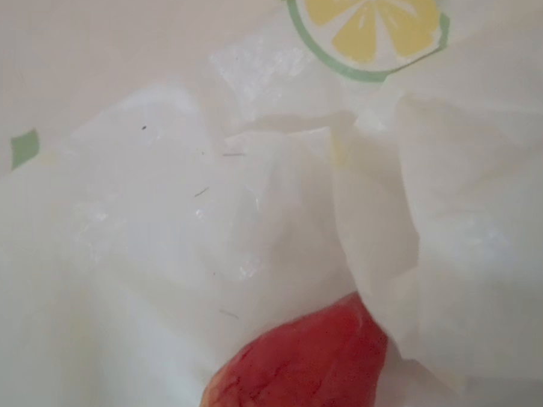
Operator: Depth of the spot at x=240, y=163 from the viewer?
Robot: It's 195 mm away.
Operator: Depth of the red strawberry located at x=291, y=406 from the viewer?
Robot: It's 113 mm away.
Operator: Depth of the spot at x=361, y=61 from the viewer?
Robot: It's 186 mm away.
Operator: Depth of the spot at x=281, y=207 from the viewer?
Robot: It's 181 mm away.
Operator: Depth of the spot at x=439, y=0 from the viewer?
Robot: It's 179 mm away.
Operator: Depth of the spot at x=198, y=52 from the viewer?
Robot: It's 224 mm away.
